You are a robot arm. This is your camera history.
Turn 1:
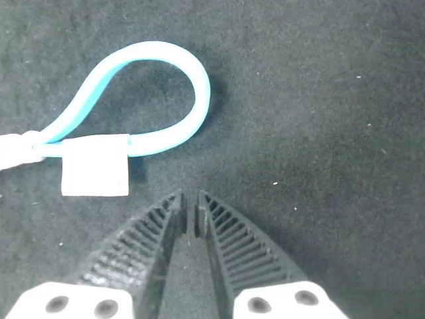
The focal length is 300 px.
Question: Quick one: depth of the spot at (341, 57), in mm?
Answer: 135

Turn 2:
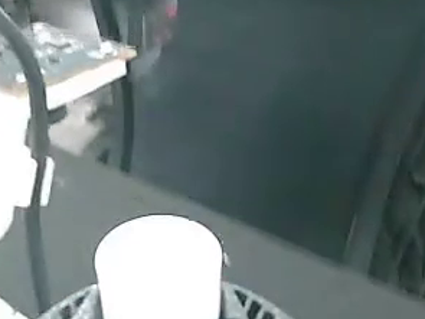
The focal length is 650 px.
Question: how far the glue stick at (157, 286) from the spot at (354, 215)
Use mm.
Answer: 677

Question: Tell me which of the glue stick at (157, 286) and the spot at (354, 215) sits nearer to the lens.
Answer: glue stick at (157, 286)

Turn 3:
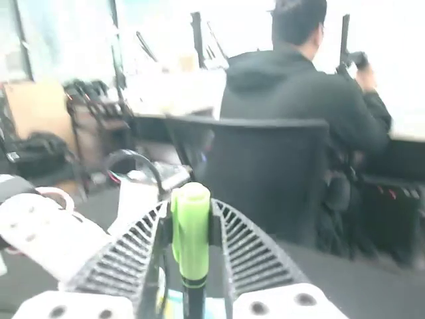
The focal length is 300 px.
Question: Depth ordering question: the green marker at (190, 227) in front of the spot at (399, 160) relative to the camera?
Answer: yes

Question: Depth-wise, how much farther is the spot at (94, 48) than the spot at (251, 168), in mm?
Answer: 2278

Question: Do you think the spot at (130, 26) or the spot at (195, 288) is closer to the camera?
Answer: spot at (195, 288)

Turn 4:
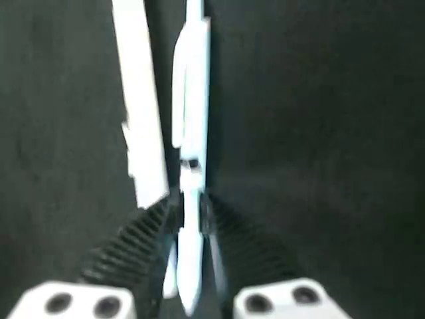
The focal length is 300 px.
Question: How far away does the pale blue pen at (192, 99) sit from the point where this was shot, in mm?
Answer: 121

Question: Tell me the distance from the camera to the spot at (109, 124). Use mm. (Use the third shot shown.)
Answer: 2376

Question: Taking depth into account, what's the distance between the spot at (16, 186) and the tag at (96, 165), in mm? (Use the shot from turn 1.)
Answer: 46

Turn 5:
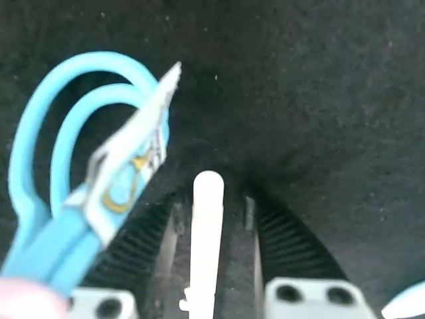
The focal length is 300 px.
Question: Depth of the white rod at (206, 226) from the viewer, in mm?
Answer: 122

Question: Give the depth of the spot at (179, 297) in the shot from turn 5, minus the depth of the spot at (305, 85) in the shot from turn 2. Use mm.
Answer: -551

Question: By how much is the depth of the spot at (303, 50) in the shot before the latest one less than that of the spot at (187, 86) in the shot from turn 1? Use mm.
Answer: 22

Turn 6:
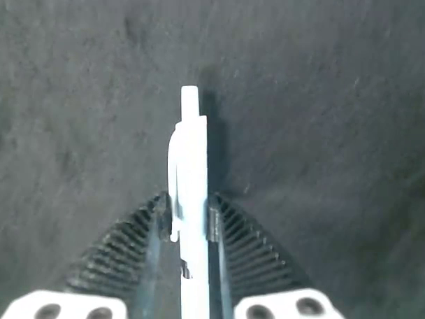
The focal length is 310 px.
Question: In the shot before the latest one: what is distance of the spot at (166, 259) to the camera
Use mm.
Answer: 104

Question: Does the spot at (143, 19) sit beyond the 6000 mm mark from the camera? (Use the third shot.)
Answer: no

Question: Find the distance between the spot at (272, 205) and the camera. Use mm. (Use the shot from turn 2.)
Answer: 799

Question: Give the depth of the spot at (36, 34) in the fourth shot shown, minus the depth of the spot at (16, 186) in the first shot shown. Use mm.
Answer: -23

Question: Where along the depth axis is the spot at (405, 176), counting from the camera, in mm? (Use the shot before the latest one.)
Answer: 110

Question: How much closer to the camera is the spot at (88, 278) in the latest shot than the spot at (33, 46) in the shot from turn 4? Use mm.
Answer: 39

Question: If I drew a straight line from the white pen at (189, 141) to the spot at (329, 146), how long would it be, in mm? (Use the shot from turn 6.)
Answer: 53

